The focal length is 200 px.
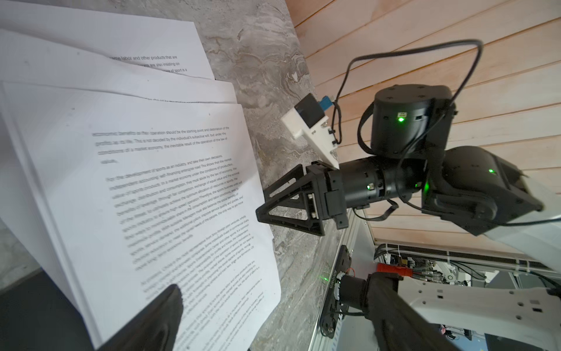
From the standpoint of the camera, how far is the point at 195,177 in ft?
0.74

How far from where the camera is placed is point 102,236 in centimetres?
16.2

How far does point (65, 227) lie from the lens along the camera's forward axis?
146 mm

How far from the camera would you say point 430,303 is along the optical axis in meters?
0.35

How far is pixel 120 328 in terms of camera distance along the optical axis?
6.56 inches

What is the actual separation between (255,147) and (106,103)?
18.0 cm

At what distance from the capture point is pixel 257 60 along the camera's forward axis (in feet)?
1.05

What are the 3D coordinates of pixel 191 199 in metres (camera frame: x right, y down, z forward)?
(-0.094, 0.020, 0.222)

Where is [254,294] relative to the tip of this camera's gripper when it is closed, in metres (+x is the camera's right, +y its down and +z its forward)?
(-0.029, 0.105, 0.193)

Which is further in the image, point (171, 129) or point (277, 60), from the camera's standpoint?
point (277, 60)

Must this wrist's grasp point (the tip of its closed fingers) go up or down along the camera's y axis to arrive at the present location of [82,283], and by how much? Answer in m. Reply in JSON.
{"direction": "down", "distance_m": 0.023}

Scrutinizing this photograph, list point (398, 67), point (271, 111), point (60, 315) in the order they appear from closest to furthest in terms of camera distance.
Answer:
point (60, 315) < point (271, 111) < point (398, 67)

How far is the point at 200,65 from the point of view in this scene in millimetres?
240

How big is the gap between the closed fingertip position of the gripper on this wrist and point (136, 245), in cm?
15.2

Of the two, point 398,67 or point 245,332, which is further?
point 398,67

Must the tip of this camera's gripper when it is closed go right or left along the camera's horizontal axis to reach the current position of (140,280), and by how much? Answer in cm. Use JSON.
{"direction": "left", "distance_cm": 12.2}

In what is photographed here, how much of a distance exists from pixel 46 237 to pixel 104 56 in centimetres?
14.3

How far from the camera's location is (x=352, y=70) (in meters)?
0.48

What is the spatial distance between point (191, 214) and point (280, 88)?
26.6cm

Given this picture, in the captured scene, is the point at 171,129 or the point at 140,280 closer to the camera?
the point at 140,280

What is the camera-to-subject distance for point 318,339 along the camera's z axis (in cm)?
41.7

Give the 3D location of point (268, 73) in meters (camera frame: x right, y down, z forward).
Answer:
(-0.012, -0.173, 0.339)

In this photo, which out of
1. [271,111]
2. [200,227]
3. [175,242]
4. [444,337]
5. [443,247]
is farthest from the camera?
[443,247]

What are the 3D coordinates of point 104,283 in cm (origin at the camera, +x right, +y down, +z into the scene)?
(-14.0, 7.8, 16.1)

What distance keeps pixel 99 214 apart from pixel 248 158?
178mm

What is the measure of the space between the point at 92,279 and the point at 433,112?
32.8 centimetres

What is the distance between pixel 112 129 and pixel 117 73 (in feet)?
0.16
